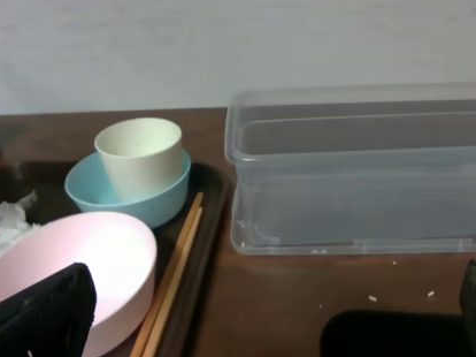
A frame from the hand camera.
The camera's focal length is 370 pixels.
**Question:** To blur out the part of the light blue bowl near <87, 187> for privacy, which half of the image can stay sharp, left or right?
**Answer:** right

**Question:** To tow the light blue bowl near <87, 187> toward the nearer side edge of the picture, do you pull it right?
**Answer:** no

